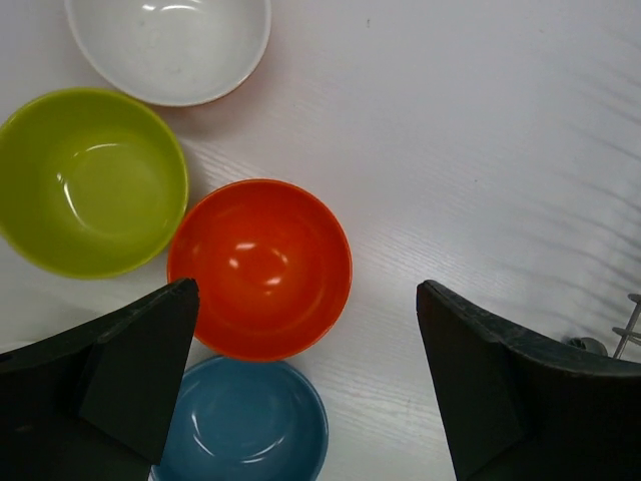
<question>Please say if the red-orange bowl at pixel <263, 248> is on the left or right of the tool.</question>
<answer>Left.</answer>
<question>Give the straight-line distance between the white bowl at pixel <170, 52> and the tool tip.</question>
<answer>21.9 centimetres.</answer>
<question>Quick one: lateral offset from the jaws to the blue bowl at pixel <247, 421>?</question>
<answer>Left 5.0 centimetres.</answer>
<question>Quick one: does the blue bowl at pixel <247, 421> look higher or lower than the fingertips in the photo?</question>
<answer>Lower.</answer>
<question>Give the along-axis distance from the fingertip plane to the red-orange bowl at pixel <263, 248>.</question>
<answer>9.4 centimetres.</answer>
